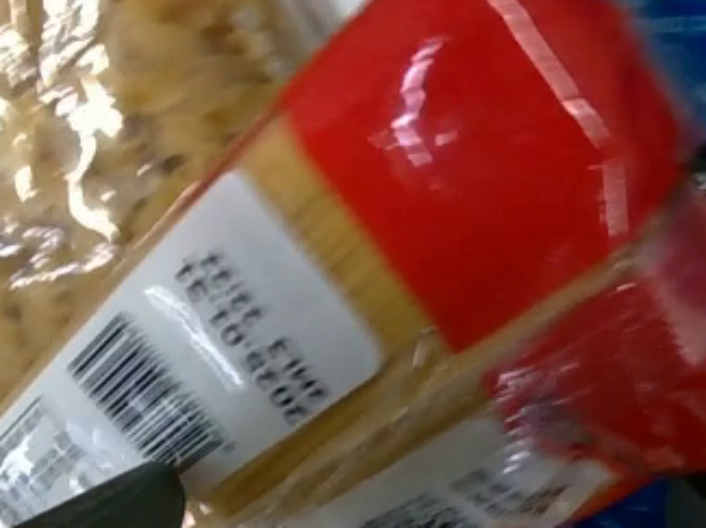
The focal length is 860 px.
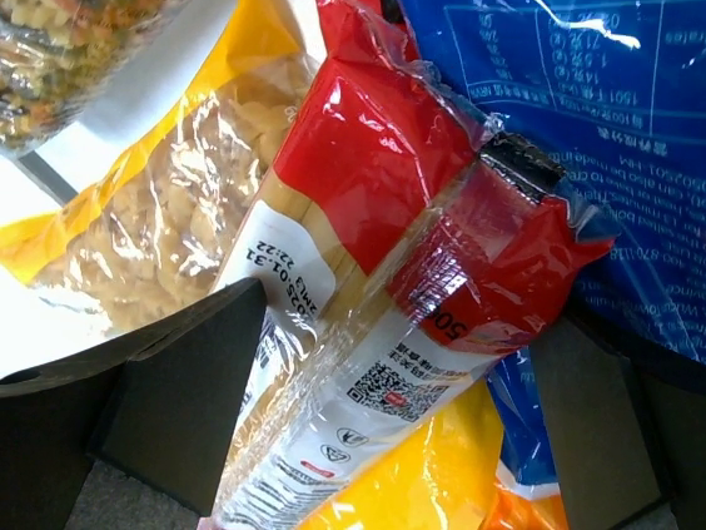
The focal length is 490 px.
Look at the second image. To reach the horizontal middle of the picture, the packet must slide right.
